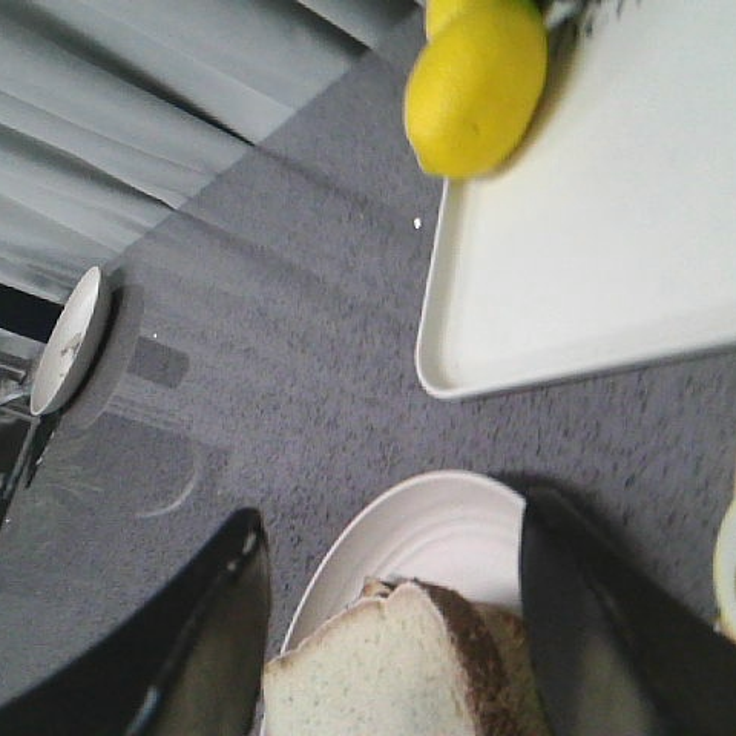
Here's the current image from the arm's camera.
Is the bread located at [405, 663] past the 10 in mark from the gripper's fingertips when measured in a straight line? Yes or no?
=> no
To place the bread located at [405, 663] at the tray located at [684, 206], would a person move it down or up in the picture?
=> up
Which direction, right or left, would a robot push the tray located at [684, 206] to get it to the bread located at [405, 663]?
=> left
